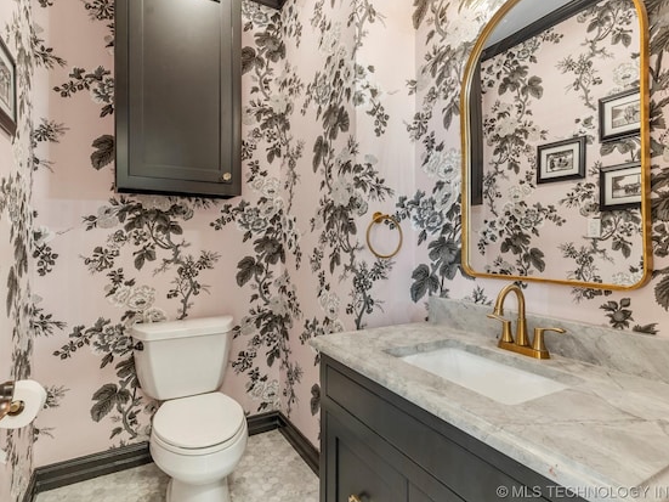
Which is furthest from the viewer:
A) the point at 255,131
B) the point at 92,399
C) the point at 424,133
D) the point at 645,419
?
the point at 255,131

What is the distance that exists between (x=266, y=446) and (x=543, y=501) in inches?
69.2

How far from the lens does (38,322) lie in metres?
1.66

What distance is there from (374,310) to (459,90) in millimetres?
887

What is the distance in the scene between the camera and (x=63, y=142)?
1.68 meters

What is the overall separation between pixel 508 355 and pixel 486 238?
1.35ft

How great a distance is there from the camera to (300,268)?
1.96 metres

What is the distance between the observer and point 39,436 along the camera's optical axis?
169 cm

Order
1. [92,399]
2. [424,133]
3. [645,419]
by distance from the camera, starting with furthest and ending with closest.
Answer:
[92,399] > [424,133] > [645,419]

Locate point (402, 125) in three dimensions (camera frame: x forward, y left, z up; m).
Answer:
(1.53, -0.28, 0.52)

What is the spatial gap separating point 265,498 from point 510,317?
133cm

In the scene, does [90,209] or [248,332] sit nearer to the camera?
[90,209]

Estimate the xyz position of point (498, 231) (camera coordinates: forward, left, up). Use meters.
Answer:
(1.25, -0.55, 0.07)

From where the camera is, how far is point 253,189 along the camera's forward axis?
2.11 m

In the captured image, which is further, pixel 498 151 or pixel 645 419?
pixel 498 151

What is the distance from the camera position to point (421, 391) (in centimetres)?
78

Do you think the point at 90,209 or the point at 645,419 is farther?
the point at 90,209

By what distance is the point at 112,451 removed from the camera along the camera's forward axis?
1.82 m

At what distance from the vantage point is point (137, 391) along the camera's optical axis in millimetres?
1872

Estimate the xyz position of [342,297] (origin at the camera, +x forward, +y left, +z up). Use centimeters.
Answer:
(159, -4, -20)

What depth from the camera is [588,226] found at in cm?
102

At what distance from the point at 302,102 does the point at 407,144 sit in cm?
67

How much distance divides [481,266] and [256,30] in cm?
181
